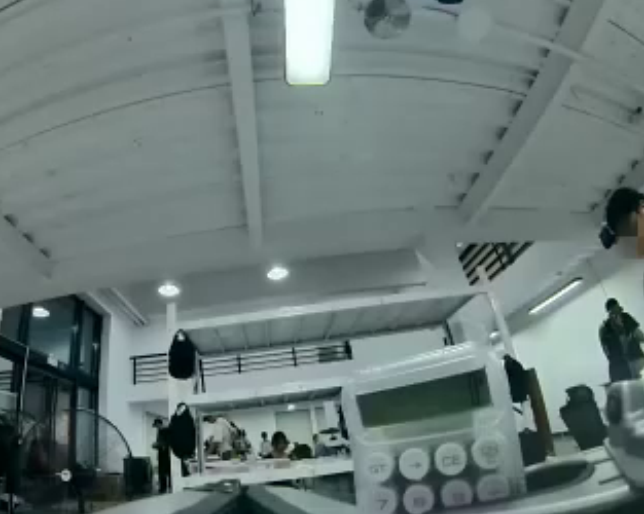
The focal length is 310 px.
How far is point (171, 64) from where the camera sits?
4.632 ft

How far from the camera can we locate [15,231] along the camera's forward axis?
174.1 cm

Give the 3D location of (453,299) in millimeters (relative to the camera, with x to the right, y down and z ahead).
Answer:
(842, 239, 1989)

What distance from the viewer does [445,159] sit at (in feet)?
8.118

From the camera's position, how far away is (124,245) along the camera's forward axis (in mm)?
2346

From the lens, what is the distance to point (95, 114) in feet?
4.721

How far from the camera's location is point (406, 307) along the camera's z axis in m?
1.950

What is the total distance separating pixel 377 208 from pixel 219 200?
1.328 m

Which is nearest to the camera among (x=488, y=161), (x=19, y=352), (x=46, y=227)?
(x=46, y=227)

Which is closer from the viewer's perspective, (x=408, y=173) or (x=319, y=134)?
(x=319, y=134)

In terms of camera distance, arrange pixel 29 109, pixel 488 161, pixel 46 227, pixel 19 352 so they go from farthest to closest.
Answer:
pixel 19 352 → pixel 488 161 → pixel 46 227 → pixel 29 109

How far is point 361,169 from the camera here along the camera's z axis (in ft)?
7.868

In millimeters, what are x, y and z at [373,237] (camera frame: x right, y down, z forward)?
(446, -173, 2818)

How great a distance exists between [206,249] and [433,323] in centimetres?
192.2

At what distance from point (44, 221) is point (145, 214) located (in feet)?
2.682

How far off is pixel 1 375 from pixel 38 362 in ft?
2.815

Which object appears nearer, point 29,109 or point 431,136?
point 29,109

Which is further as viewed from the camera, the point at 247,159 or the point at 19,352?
the point at 19,352

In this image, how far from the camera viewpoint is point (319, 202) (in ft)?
8.461

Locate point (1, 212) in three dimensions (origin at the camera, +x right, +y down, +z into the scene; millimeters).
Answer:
(-2291, -506, 1589)

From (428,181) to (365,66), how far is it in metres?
1.177

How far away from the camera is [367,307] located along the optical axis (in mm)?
1829

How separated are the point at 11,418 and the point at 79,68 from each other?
4.612 metres
